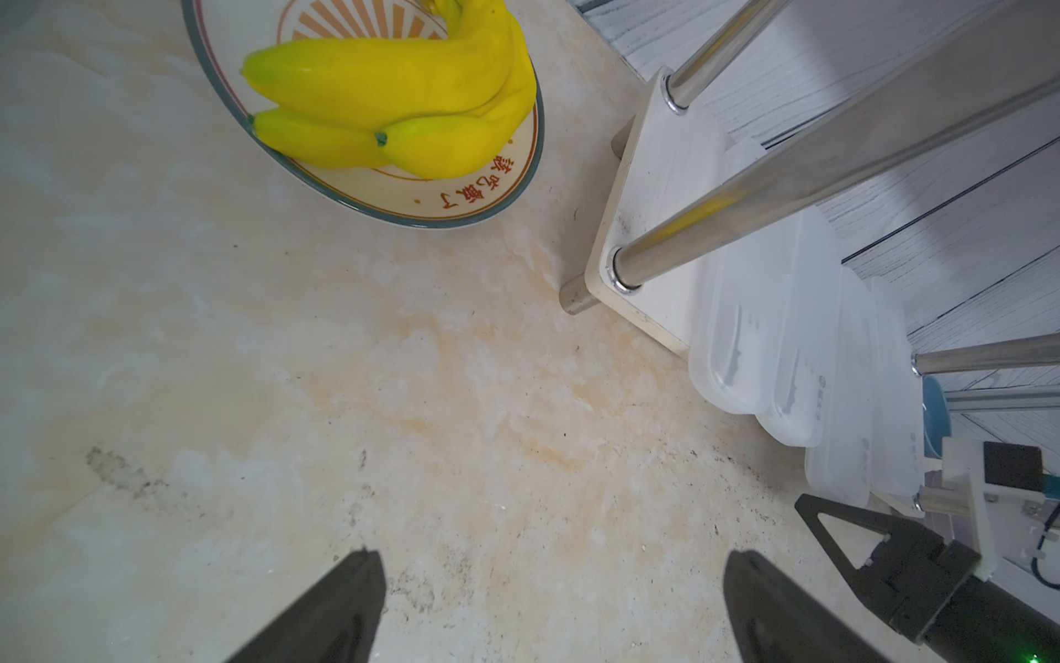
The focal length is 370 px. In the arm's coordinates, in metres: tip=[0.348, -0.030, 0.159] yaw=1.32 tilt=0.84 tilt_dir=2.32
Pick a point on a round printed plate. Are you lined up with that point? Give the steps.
Round printed plate: at (233, 29)
Where the gripper would land if it went straight down: (415, 492)
Gap right in the picture ~ -0.110 m
Gap up in the picture ~ 0.221 m
Picture right, in the arm's axes = (cos(yaw), sin(yaw)) = (cos(1.32), sin(1.32)) = (0.248, 0.969)
Picture up, in the arm's axes = (-sin(yaw), cos(yaw)) = (-0.969, 0.248)
Move = gap right * picture right + gap up * picture up = -0.110 * (0.248, 0.969) + 0.221 * (-0.969, 0.248) = (-0.241, -0.052) m
New position = tip + move = (0.348, -0.030) + (-0.241, -0.052) = (0.107, -0.082) m
Length of the move = sqrt((-0.241)**2 + (-0.052)**2) = 0.247 m
Lined up (within 0.02 m)? 0.247 >= 0.02, so no
